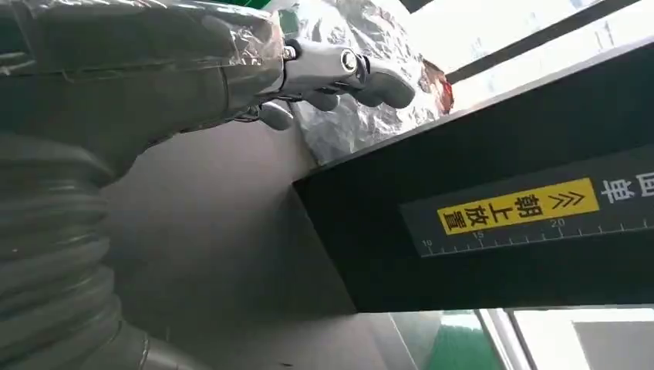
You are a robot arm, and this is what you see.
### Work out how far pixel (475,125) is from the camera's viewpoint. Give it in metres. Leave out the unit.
0.219

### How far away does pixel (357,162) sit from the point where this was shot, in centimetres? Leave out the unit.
27.8

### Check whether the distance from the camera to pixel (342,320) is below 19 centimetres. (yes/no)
No

